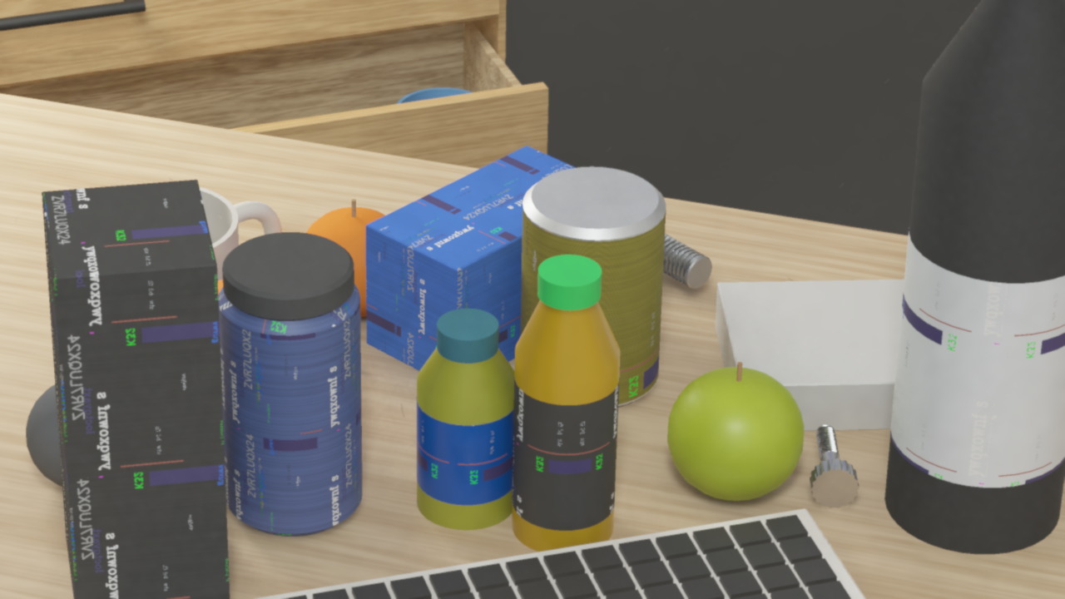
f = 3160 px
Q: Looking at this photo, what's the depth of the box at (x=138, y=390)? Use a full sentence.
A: The camera's distance to the box at (x=138, y=390) comes out to 1.4 m.
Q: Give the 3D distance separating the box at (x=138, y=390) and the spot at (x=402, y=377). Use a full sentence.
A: From the box at (x=138, y=390) to the spot at (x=402, y=377) it is 0.3 m.
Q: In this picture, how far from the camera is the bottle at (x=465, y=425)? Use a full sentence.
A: The bottle at (x=465, y=425) is at a depth of 1.5 m.
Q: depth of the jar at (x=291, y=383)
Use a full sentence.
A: The scene depth at the jar at (x=291, y=383) is 1.5 m.
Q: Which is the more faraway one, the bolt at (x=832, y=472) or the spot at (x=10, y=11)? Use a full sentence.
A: Comparing how far the bolt at (x=832, y=472) and the spot at (x=10, y=11) are from the camera, the farther is the spot at (x=10, y=11).
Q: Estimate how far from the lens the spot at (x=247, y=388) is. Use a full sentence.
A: The z-distance from the camera to the spot at (x=247, y=388) is 1.5 m.
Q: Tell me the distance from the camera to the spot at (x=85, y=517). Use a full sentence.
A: The z-distance from the camera to the spot at (x=85, y=517) is 1.5 m.
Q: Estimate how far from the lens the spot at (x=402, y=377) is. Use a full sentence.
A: Measured from the camera, the spot at (x=402, y=377) is 1.7 m away.
